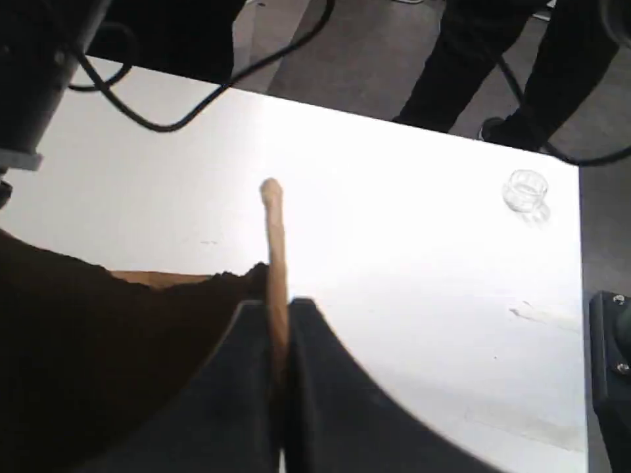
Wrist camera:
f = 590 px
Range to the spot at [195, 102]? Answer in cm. I'd estimate 74.1 centimeters.
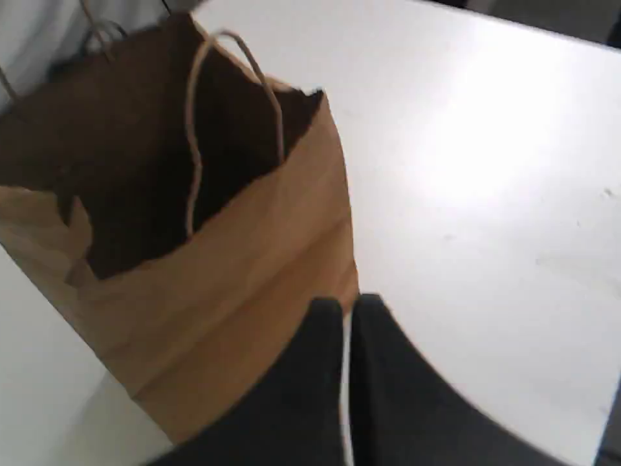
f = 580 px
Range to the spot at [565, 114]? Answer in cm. I'd estimate 68.0 centimeters.
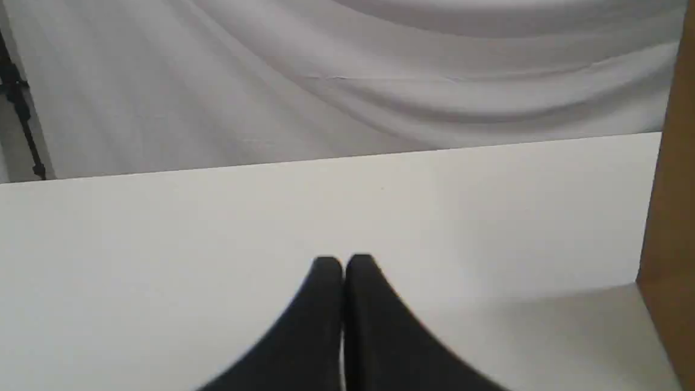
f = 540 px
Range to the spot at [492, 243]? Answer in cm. I'd estimate 50.4 centimeters.
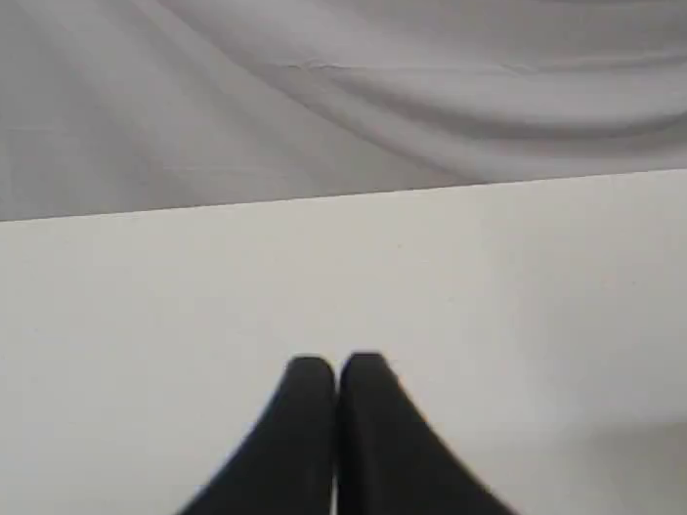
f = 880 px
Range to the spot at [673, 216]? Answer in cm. I'd estimate 62.0 centimeters.
